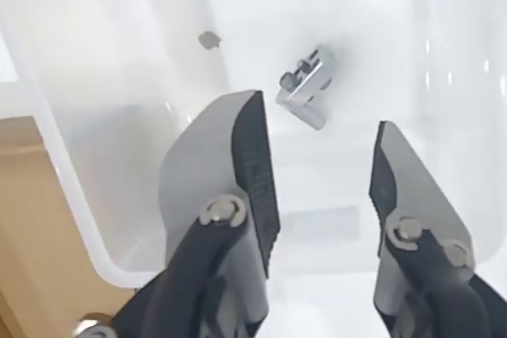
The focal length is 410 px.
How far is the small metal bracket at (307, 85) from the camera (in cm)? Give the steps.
True size ~ 2.8 cm
Edge pixels: (280, 81), (325, 89)
Size in pixels = sqrt((325 - 280)**2 + (89 - 81)**2) = 46 px
Depth = focal length * true size / size in pixels = 410 * 2.8 / 46 = 25.0 cm
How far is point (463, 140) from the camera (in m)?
0.259
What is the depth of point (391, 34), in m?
0.240
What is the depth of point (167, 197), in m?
0.102
